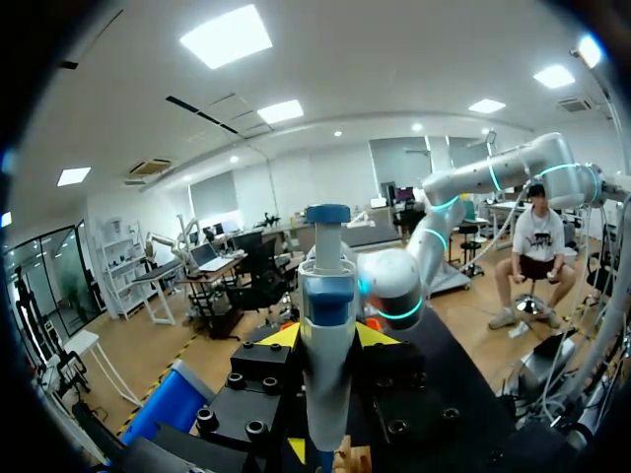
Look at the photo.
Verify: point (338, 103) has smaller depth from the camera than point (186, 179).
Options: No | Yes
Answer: Yes
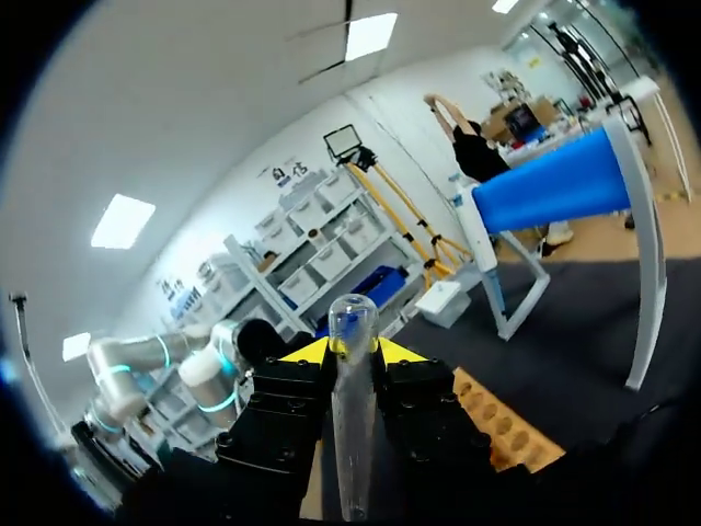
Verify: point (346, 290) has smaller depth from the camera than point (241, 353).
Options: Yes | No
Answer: No
